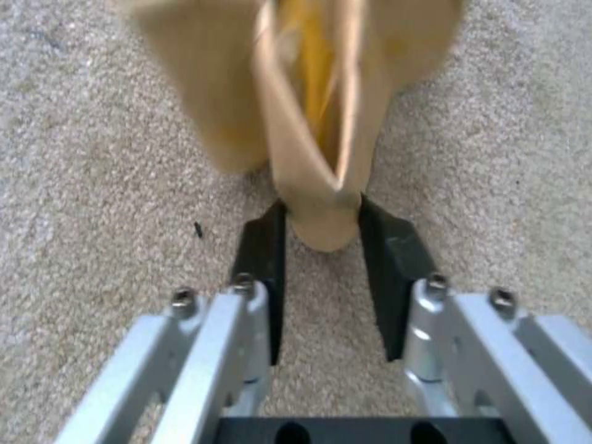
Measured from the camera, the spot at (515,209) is 16.7cm away.
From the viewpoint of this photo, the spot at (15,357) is 13.2cm away.
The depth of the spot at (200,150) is 15.7cm.
